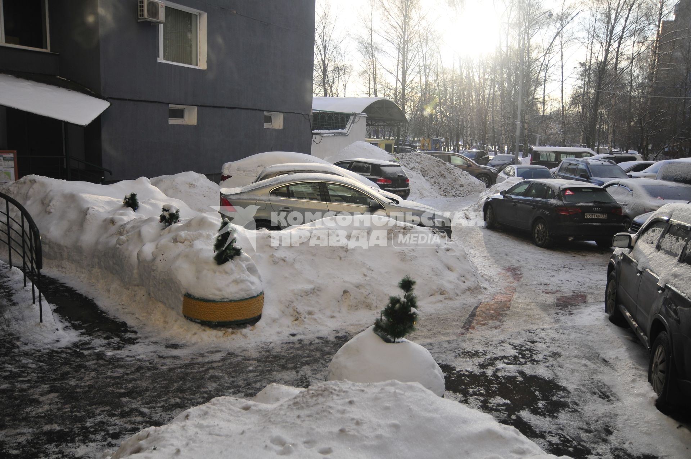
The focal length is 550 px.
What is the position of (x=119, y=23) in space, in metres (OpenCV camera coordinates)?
(-5.95, -5.42, 14.53)

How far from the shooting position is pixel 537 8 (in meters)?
39.9

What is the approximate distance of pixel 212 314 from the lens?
6195 millimetres

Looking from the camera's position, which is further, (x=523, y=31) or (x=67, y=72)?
(x=523, y=31)

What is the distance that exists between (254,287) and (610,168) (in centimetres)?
1709

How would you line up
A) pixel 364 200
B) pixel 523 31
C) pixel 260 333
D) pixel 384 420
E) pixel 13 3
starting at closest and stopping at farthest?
pixel 384 420
pixel 260 333
pixel 364 200
pixel 13 3
pixel 523 31

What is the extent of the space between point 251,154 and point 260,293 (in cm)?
1343

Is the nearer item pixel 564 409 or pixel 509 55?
pixel 564 409

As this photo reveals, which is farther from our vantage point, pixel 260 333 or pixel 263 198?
pixel 263 198

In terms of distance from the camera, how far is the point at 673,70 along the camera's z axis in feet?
151

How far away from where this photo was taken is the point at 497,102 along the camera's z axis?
208ft

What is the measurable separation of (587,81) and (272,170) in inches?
1918

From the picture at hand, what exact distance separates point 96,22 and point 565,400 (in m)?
14.0

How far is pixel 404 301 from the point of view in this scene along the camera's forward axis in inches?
169

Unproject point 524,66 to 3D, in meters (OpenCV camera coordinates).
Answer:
(14.60, -13.26, 45.03)

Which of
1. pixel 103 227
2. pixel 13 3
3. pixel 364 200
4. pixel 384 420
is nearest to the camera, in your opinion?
pixel 384 420

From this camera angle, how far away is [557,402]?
492 cm

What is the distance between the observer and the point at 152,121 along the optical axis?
15.7 m

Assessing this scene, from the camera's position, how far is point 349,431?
296cm

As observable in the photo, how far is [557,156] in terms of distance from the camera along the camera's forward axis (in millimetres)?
31531

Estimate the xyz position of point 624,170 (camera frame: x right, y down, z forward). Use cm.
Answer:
(1191, -252, 2361)

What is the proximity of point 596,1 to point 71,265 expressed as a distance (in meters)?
46.0

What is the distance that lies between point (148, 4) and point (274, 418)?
46.5ft
